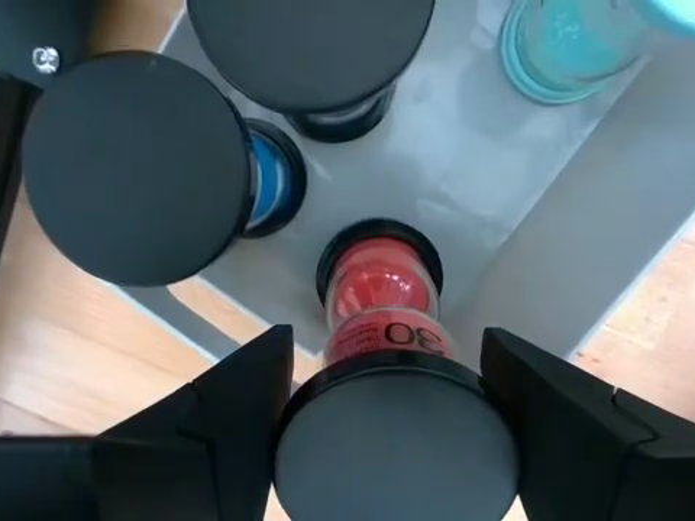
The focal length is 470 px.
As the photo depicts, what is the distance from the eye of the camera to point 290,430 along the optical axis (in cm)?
8.4

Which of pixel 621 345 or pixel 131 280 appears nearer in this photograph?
pixel 131 280

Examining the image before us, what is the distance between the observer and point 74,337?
0.211 metres

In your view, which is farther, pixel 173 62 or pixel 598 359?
pixel 598 359

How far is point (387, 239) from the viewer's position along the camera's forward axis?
0.167m

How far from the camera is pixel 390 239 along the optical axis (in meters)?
0.167

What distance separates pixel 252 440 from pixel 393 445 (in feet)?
0.088

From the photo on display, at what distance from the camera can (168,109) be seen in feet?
0.297

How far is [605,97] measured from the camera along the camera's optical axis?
0.592 feet

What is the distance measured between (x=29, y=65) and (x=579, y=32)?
18.2 cm

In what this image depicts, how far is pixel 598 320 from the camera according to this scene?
0.115 metres

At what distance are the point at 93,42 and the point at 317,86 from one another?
13.1 cm

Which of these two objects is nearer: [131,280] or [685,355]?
[131,280]

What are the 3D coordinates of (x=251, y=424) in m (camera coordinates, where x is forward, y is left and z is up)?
(0.076, 0.016, -0.027)

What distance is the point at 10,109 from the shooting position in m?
0.178

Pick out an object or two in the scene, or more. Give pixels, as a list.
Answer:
- red sand timer (380, 313)

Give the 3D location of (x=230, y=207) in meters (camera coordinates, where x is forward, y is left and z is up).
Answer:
(0.093, 0.023, 0.011)

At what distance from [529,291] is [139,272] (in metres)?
0.118
